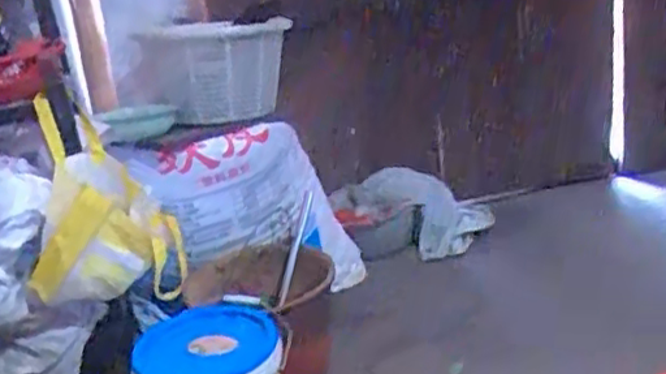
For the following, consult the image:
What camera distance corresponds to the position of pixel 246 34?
1.539 meters

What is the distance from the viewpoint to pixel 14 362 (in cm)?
139.1

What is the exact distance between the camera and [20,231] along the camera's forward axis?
1298 mm

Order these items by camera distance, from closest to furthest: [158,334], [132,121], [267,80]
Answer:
[158,334] < [267,80] < [132,121]

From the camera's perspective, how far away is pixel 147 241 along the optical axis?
1.365m

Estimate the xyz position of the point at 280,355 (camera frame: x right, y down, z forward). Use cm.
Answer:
(-8.5, 27.0, 127.3)

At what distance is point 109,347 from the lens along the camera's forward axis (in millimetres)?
1397

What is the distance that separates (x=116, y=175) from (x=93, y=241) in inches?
4.73

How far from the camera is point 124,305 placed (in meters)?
1.372

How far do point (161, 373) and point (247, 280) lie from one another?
463 millimetres

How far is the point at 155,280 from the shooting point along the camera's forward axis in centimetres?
136.4

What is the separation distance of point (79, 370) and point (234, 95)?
60.8 centimetres

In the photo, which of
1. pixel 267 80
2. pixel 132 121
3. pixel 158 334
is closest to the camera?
pixel 158 334

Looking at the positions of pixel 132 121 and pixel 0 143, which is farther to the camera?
pixel 132 121

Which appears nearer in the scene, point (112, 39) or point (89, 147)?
point (89, 147)

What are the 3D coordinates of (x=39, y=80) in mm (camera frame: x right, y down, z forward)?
(-505, -184, 1345)

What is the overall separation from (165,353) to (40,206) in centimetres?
32.8

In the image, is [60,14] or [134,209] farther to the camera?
[60,14]

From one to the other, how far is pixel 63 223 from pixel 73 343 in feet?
0.763

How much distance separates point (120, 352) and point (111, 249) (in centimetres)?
19.2

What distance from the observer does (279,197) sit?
1.591 meters

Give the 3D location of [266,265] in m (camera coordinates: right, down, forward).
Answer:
(-0.141, 0.164, 1.658)

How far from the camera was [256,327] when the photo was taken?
1.277m
